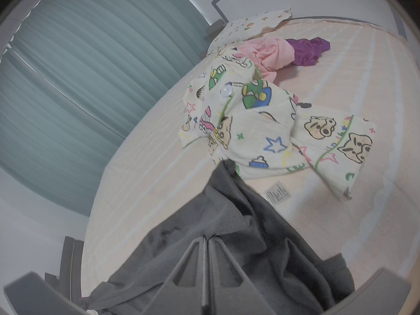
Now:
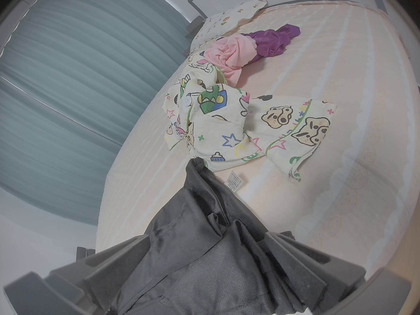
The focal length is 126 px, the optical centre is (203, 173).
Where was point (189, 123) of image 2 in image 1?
[224, 117]
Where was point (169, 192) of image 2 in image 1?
[180, 196]
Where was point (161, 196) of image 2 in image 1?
[170, 200]
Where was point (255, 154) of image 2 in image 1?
[302, 164]
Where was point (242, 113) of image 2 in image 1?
[292, 115]
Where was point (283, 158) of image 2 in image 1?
[338, 173]
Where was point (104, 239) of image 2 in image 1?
[94, 235]
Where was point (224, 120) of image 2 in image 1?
[272, 120]
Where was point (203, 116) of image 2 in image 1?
[246, 111]
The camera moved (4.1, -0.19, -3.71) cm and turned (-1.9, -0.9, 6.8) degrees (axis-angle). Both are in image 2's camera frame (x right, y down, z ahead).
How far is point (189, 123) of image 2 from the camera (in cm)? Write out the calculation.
In image 1: (224, 117)
Lens distortion: small
Corrected for the turn = (224, 117) rotated by (1.9, 0.9, -6.8) degrees = (219, 110)
Parallax in x = 219 - 189 = 30 px
Pixels from centre = 219 - 203 = 16 px
Depth = (focal length * move right - pixels from centre * move ahead) / parallax = (126 * 4.1 - 16 * (-3.71)) / 30 = (516.6 - (-59.36)) / 30 = 575.96 / 30 = 19.2 cm
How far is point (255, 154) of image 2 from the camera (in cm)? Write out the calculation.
In image 1: (302, 164)
Lens distortion: too large to triangulate
Depth ~ 14.9 cm
